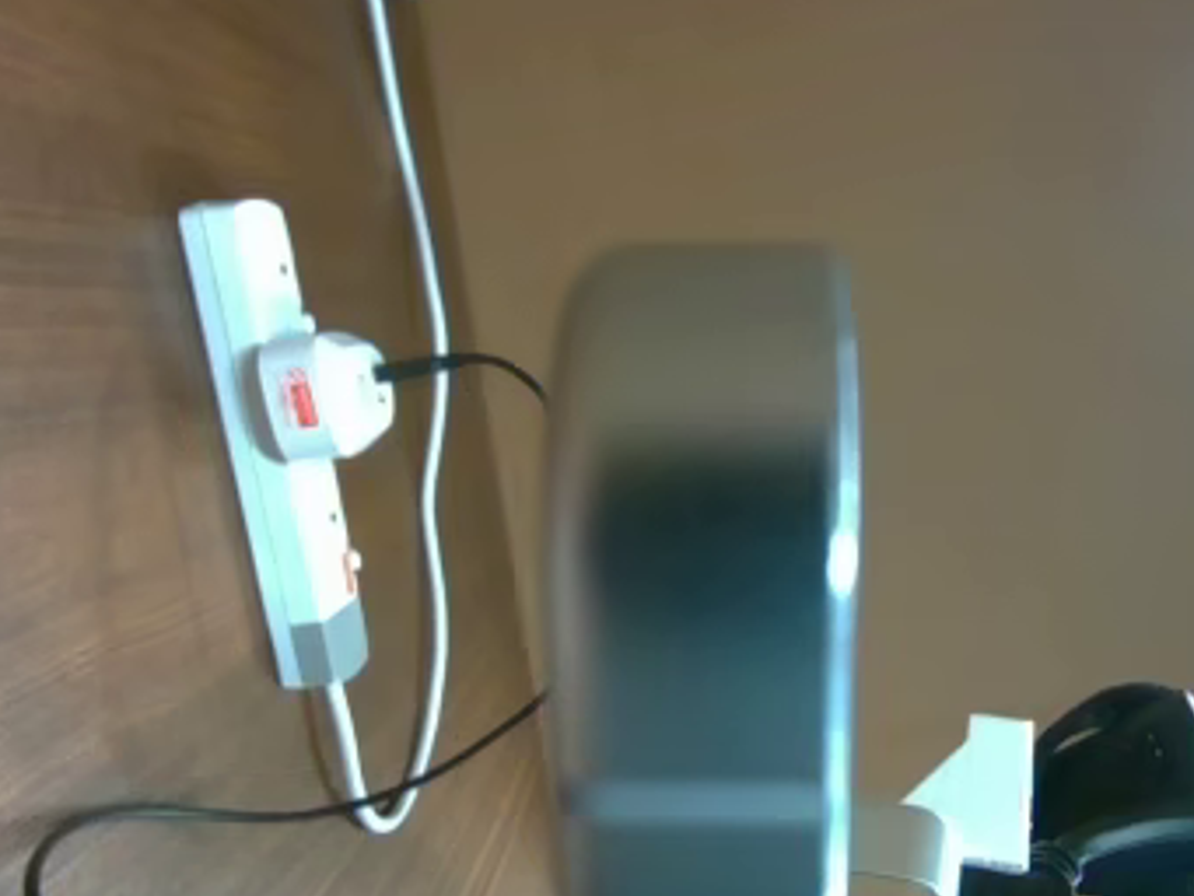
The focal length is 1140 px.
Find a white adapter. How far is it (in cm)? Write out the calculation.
Location: (306, 407)
Opposite edges: (260, 201), (363, 666)
Size in pixels = √((363 − 260)² + (666 − 201)²) = 476 px
True size ≈ 20.1 cm
Depth = focal length × true size / size in pixels = 1140 × 20.1 / 476 = 48.1 cm
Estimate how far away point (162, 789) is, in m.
0.392
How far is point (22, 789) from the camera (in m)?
0.321
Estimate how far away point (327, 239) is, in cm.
58.6
